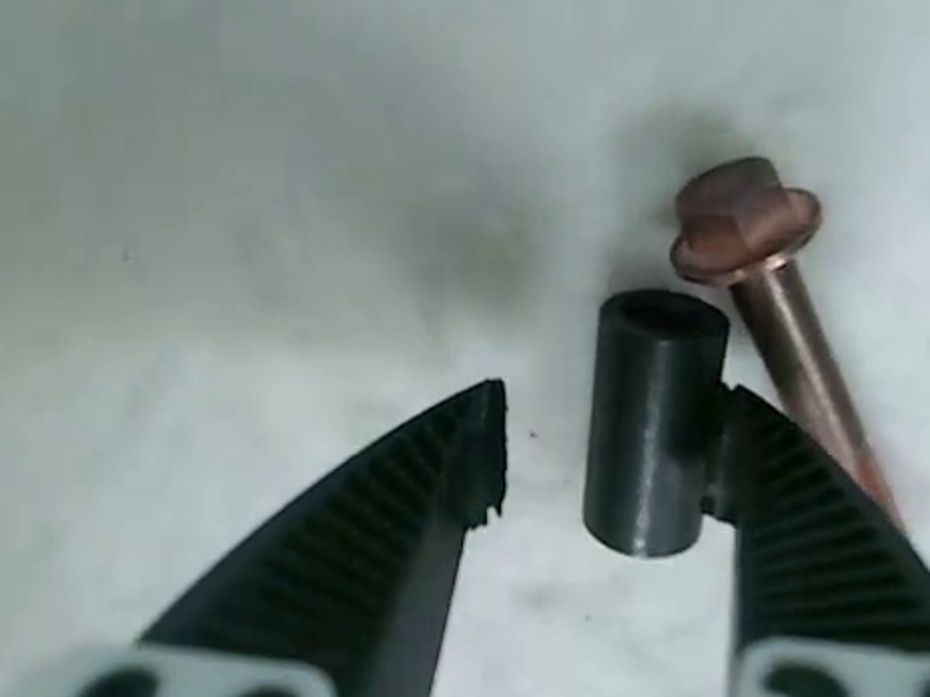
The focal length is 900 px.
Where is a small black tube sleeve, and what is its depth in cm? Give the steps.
Position in the image: (656, 421)
Endpoints: (646, 558), (668, 290)
Apparent size = √((668 − 646)² + (558 − 290)²) = 269 px
Actual size ≈ 3.7 cm
Distance from the camera = focal length × actual size / apparent size = 900 × 3.7 / 269 = 12.4 cm
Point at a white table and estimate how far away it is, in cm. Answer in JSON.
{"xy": [201, 21], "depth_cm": 11.7}
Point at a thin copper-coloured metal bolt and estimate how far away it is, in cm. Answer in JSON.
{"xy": [786, 307], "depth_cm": 12.4}
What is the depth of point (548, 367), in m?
0.135
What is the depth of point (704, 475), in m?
0.121
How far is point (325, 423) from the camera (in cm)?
13.5
